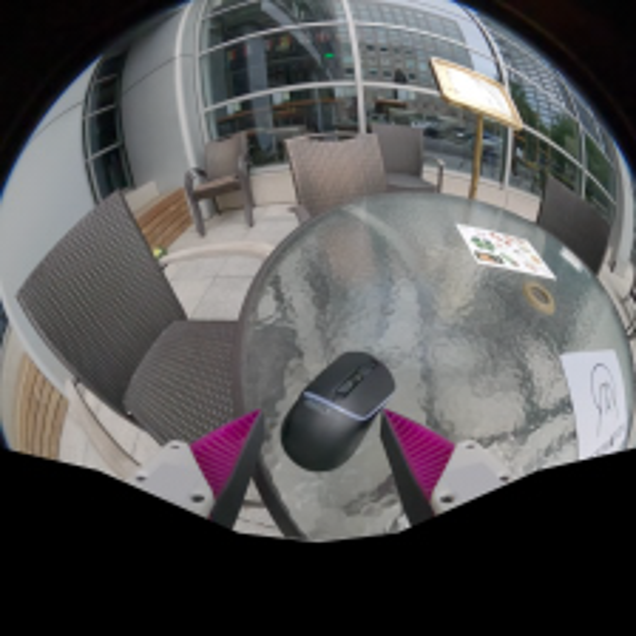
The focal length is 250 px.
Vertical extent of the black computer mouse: 4.1cm
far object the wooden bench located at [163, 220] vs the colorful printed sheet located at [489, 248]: the wooden bench
